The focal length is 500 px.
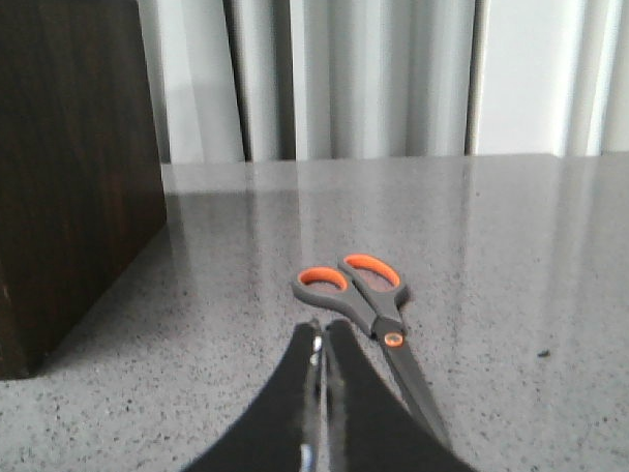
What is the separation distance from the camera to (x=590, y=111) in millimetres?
732

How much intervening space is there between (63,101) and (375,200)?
0.348 meters

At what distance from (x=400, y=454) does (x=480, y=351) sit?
250mm

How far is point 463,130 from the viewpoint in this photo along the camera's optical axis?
752 mm

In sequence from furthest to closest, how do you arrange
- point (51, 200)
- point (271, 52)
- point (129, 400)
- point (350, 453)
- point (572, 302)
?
1. point (271, 52)
2. point (572, 302)
3. point (51, 200)
4. point (129, 400)
5. point (350, 453)

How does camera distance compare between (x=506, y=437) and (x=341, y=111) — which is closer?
(x=506, y=437)

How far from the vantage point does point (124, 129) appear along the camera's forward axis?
40.8 cm

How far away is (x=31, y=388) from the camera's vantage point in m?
0.278

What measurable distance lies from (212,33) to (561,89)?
50.0cm

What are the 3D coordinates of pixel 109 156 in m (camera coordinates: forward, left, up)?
(0.378, 0.152, 0.059)

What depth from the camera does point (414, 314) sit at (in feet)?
1.111

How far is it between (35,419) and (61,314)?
76mm

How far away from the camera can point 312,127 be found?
0.756m

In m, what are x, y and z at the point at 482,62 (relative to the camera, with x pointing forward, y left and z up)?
(0.710, -0.238, 0.245)

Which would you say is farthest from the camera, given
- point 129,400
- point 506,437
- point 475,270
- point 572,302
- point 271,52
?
point 271,52

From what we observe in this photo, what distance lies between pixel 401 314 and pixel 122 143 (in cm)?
25.3

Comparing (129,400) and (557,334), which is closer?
(129,400)

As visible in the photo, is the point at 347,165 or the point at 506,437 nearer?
the point at 506,437

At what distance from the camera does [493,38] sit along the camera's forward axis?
0.695m

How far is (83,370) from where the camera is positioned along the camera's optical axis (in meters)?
0.291

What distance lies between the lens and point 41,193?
0.289 metres

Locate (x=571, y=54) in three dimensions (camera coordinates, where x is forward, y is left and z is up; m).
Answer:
(0.694, -0.356, 0.251)

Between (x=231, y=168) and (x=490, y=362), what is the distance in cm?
51.7
